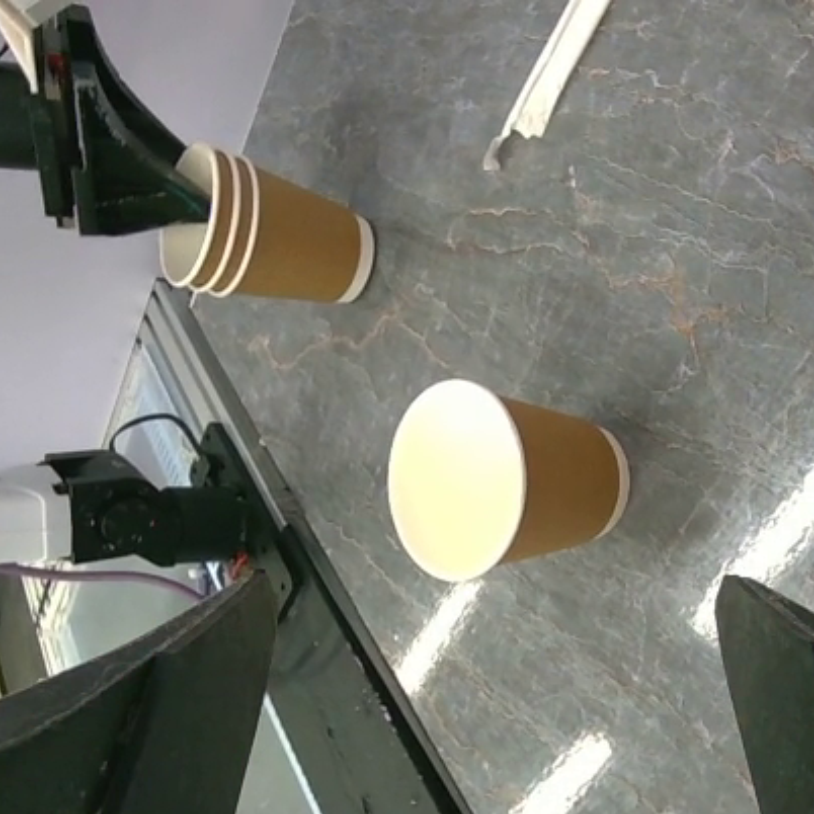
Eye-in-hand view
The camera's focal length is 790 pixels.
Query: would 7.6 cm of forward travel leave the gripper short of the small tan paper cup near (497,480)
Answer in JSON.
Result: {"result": true}
